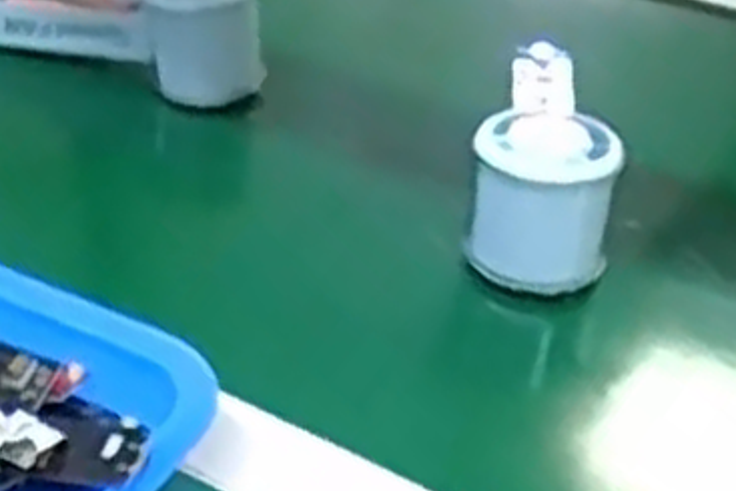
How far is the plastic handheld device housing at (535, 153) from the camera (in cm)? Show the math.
Edge pixels: (556, 45), (513, 292)
Physical span ≈ 10.3 cm
Apparent span = √((556 - 513)² + (292 - 45)²) = 251 px
Focal length ≈ 1440 px
Depth = focal length × physical span / apparent span = 1440 × 10.3 / 251 = 59.1 cm
